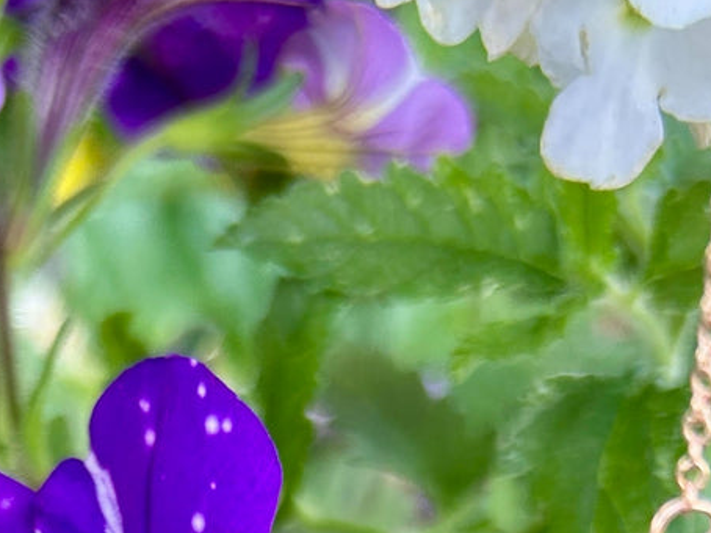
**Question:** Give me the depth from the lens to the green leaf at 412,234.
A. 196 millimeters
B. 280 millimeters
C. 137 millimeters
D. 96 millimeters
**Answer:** A

